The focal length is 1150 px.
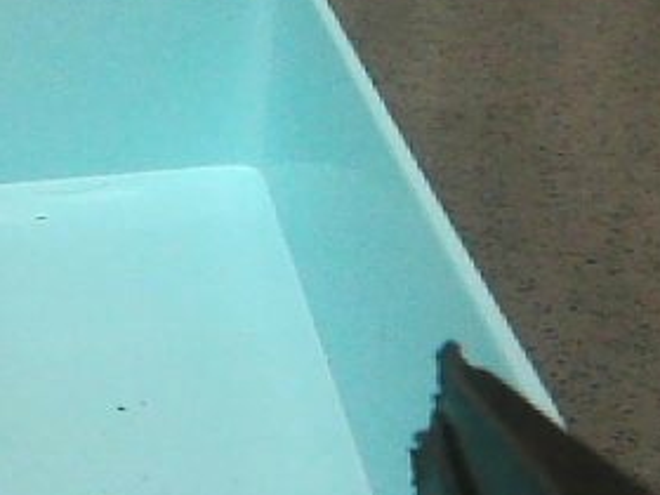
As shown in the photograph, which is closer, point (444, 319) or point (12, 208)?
point (444, 319)

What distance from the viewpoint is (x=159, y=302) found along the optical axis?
411 mm

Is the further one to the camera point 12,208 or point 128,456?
point 12,208

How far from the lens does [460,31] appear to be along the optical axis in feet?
1.990

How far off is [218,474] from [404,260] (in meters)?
0.095

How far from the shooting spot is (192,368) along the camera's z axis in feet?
1.259

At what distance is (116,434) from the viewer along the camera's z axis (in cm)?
35.8

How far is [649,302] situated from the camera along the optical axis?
1.410ft

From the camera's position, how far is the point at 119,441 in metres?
0.355

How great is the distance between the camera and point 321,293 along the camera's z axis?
393mm

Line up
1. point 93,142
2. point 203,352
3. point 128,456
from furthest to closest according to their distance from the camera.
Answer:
point 93,142 > point 203,352 > point 128,456

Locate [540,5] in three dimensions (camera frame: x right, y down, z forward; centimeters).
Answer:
(11.3, -13.0, 63.7)

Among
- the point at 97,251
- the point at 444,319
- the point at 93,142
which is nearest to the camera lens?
the point at 444,319

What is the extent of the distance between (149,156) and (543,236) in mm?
159

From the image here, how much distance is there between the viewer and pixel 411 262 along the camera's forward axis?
29.5 centimetres

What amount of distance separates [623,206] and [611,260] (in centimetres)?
3.9

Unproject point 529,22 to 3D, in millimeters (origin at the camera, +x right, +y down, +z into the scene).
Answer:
(104, -118, 620)

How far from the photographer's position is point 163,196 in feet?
1.525

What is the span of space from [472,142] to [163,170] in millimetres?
137

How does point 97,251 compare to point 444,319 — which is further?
point 97,251

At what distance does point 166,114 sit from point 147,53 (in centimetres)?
2.9

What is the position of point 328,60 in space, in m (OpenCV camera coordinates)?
(0.000, -0.059, 0.363)

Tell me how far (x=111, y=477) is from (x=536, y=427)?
0.262m
